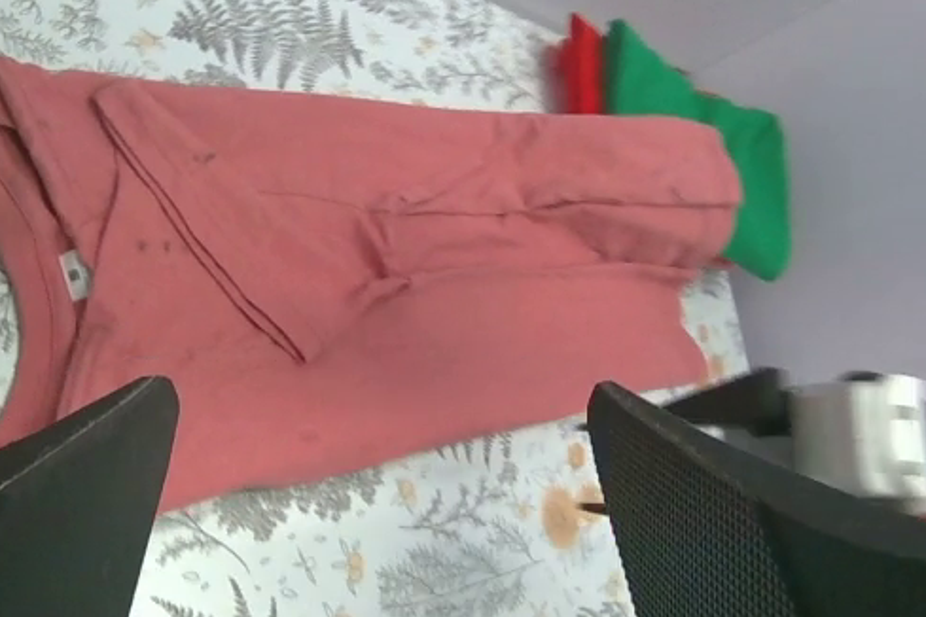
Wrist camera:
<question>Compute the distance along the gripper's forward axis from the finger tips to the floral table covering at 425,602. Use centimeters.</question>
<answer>7.3</answer>
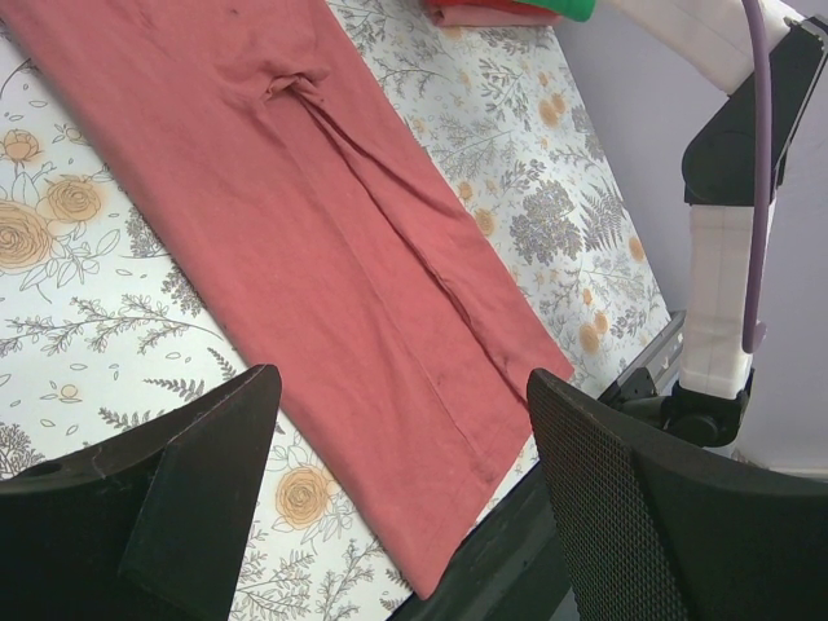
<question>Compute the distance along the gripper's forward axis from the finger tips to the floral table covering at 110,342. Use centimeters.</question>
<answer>9.5</answer>
